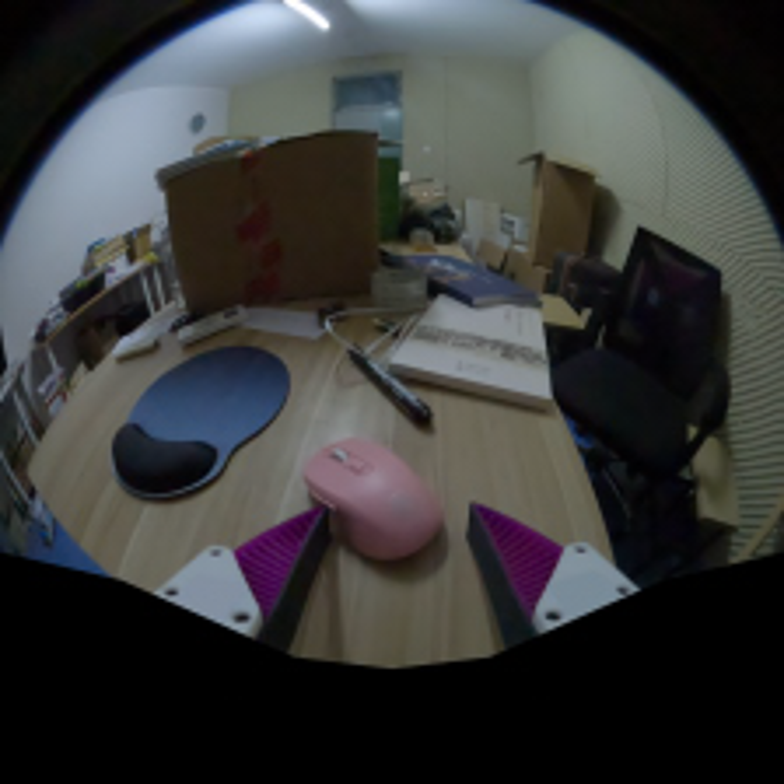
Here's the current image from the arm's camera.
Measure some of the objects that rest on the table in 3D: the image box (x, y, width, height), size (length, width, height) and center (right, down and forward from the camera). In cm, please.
- pink computer mouse: [304, 438, 140, 122]; [9.2, 5.6, 4.0]; [-1.4, 7.1, 19.1] cm

